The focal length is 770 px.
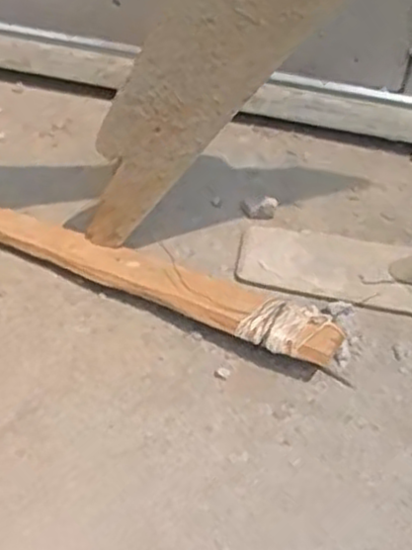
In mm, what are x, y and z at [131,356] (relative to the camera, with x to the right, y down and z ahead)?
(-61, 67, 654)

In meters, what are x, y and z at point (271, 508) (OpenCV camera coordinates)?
(0.048, 0.167, 0.568)

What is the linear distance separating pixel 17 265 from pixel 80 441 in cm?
20.1

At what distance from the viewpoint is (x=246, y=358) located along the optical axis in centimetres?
65.8

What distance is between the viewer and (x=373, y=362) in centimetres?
66.2

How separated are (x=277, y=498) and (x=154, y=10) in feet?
2.104

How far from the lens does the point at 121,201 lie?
27.16 inches

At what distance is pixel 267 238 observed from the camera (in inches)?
29.74

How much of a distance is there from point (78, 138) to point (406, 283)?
0.403 metres

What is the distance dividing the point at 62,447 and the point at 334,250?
31.6 centimetres

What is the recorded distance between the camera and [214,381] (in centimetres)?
64.2

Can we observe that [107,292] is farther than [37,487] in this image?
Yes

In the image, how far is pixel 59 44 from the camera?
35.43 inches

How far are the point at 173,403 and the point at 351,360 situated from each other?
0.157m

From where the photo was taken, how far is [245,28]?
1.846 ft

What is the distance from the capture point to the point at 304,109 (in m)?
0.882

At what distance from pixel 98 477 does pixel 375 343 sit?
0.262 m

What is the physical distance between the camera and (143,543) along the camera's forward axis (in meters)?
0.547

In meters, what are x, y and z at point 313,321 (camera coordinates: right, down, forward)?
(0.092, 0.039, 0.648)
